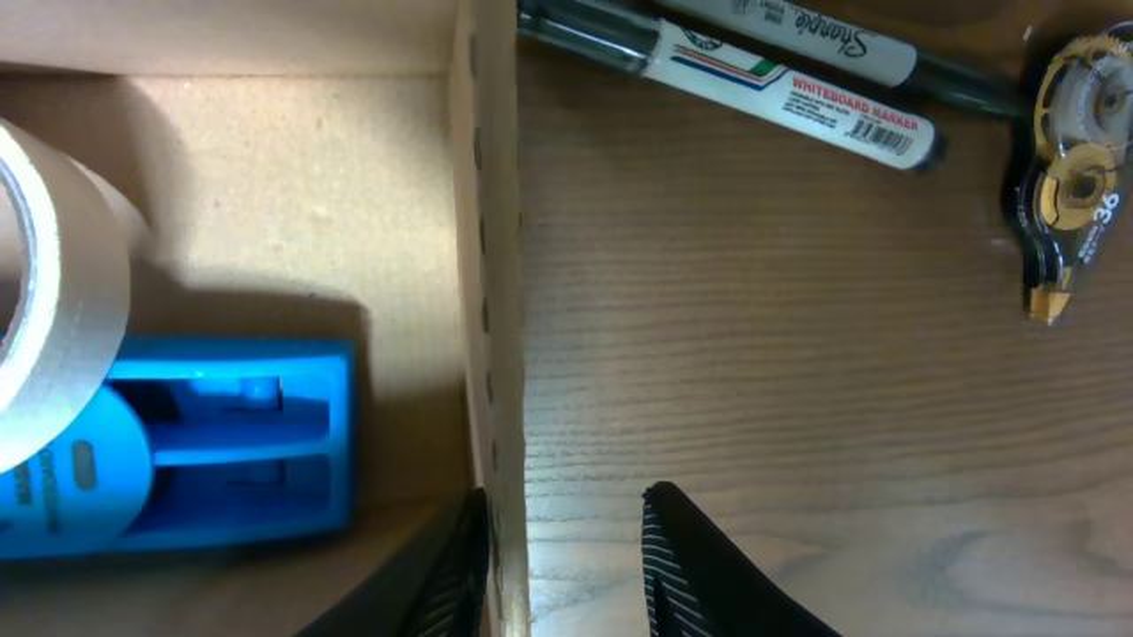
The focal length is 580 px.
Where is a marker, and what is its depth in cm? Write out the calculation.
Pixel: (624, 38)
Endpoints: (722, 102), (740, 51)
Apparent span = sqrt((740 - 722)**2 + (102 - 51)**2) = 54 px
Physical span ~ 1.4 cm
Distance = focal length * physical span / apparent span = 580 * 1.4 / 54 = 15.0 cm
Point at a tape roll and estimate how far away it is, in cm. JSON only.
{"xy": [64, 333], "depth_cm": 11.4}
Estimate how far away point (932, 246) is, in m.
0.201
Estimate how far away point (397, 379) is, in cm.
17.5
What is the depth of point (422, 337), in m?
0.173
